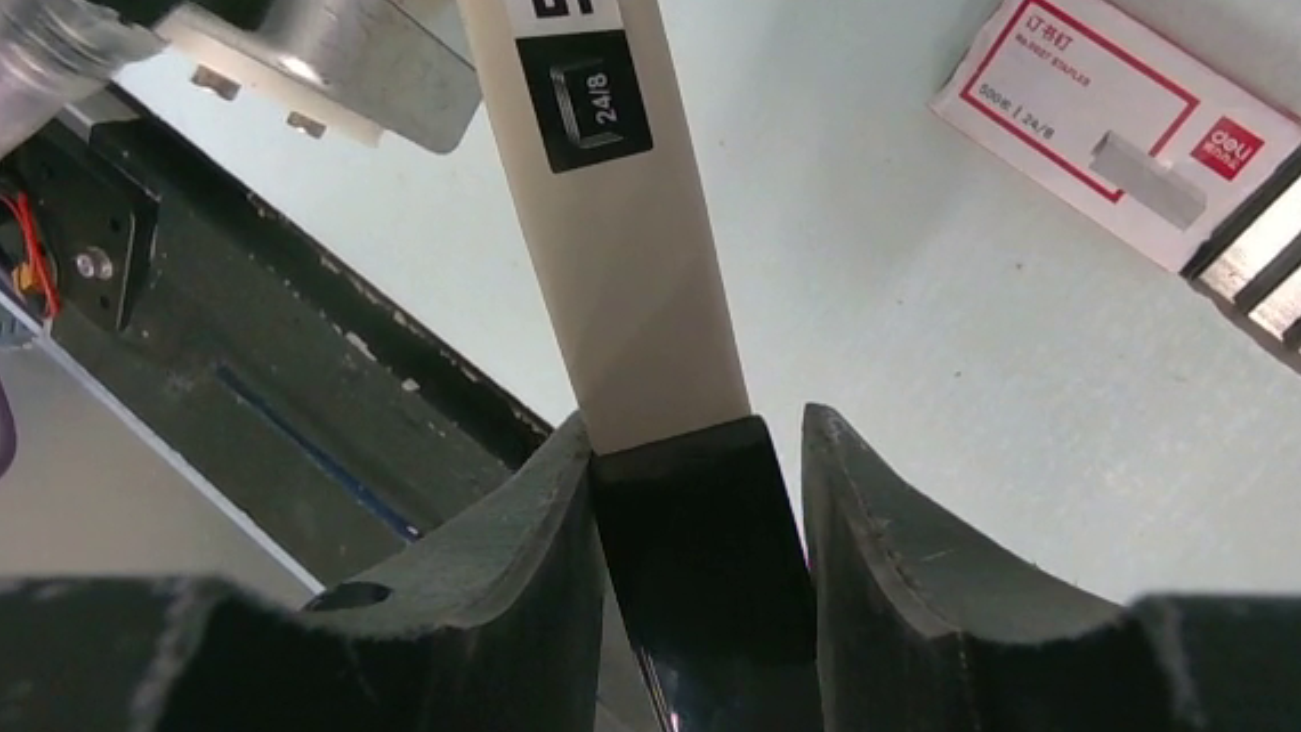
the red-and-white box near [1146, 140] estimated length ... 7 cm
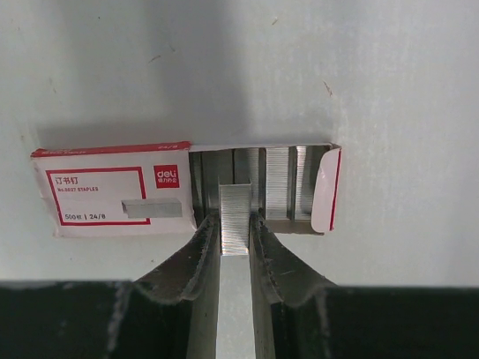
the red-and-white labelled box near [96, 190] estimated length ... 6 cm
